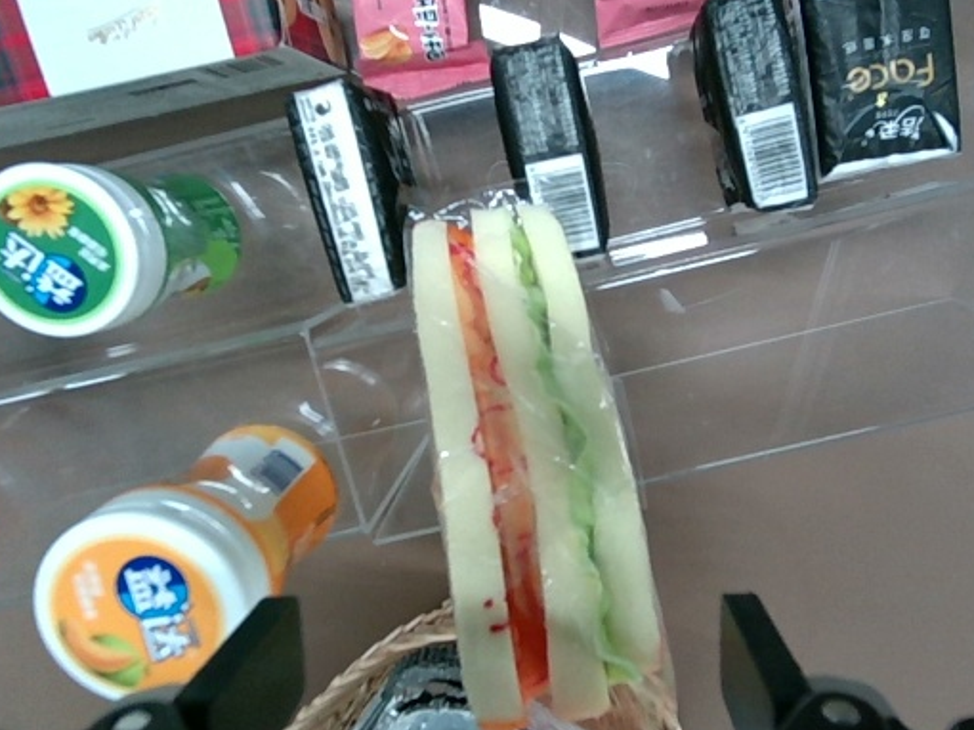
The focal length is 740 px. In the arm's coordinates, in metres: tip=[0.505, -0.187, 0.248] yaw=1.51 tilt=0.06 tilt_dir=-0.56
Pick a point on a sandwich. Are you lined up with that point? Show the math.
Sandwich: at (529, 465)
Spot straight below the gripper: (526, 559)
Error right in the image: about 0.000 m
Error up in the image: about 0.017 m
Image right, in the arm's axes = (cos(yaw), sin(yaw)) = (cos(1.51), sin(1.51)) = (0.061, 0.998)
Image up, in the arm's axes = (-sin(yaw), cos(yaw)) = (-0.998, 0.061)
Move = error right * image right + error up * image up = 0.000 * (0.061, 0.998) + 0.017 * (-0.998, 0.061) = (-0.017, 0.001) m
Goal = tip + move = (0.505, -0.187) + (-0.017, 0.001) = (0.488, -0.186) m
Distance to move = sqrt((-0.017)^2 + 0.001^2) = 0.017 m
Lined up (within 0.02 m)? 0.017 < 0.02, so yes
